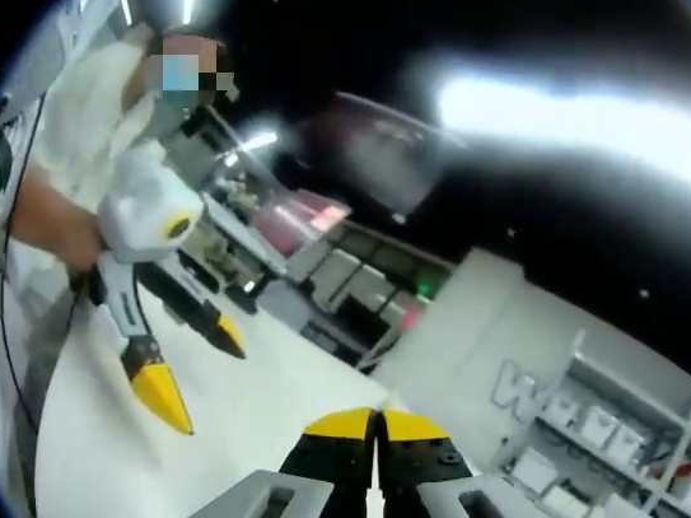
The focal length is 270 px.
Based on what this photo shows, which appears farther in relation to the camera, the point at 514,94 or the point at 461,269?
the point at 461,269

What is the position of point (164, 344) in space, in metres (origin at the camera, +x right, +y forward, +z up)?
(-0.200, 0.236, -0.086)

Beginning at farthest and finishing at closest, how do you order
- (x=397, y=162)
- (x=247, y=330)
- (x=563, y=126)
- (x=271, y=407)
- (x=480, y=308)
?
(x=480, y=308), (x=563, y=126), (x=397, y=162), (x=247, y=330), (x=271, y=407)

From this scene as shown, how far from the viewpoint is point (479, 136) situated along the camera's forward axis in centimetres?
217.0

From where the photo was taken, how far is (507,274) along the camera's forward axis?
9.074ft

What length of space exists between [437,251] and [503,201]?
1.562m

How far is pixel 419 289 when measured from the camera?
3950 millimetres

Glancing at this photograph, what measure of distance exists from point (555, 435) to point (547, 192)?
2338mm

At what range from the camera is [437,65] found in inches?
68.02

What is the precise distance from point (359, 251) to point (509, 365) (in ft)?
10.684

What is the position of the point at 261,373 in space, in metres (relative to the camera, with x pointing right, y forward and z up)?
(-0.134, 0.380, -0.175)

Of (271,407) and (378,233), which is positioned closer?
(271,407)

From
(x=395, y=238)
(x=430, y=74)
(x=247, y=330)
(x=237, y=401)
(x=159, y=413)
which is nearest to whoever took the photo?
(x=159, y=413)

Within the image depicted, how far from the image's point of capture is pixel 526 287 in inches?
105.19

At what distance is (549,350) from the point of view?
82.79 inches

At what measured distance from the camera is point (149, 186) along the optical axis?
0.430 feet

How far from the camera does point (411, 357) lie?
107.73 inches

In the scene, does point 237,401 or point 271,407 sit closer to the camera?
point 237,401

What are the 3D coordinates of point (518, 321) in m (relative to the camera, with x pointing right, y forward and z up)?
(1.912, 2.491, -0.662)

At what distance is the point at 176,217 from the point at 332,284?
4.635 meters

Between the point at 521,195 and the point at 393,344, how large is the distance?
216.5cm

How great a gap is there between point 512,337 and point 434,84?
265.9cm

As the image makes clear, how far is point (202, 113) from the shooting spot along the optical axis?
328.1cm
